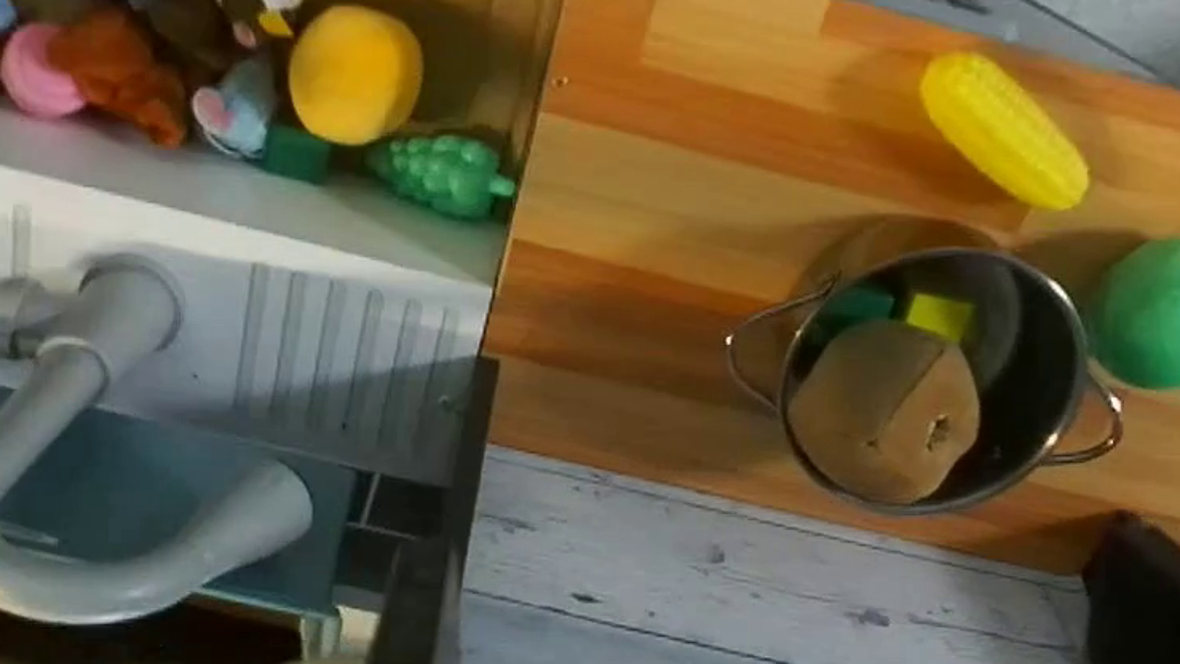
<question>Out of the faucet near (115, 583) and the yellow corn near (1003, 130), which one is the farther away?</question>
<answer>the yellow corn</answer>
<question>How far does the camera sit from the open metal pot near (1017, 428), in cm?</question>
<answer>around 53.4 cm</answer>
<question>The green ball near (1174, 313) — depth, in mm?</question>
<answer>around 499 mm</answer>
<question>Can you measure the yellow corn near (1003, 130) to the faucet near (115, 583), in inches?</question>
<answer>around 15.0 in</answer>
